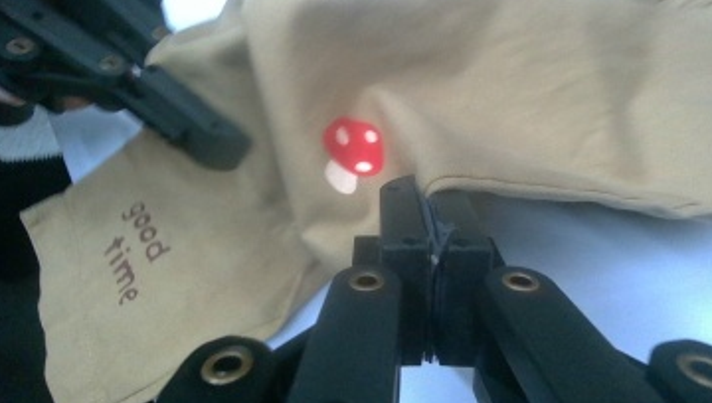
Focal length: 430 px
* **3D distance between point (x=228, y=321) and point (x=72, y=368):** 7 centimetres
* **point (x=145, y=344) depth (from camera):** 19 centimetres
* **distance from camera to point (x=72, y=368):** 19 centimetres
